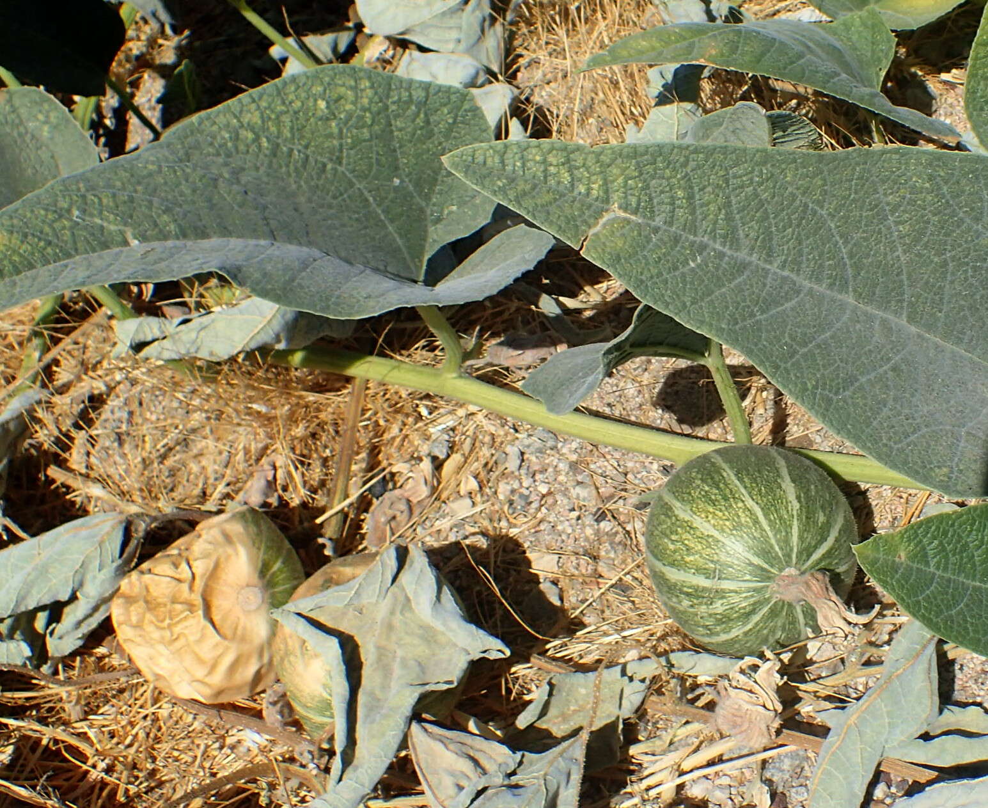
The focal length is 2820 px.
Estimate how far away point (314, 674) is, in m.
1.04
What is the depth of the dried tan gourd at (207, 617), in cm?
105.9
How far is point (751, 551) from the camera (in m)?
1.02
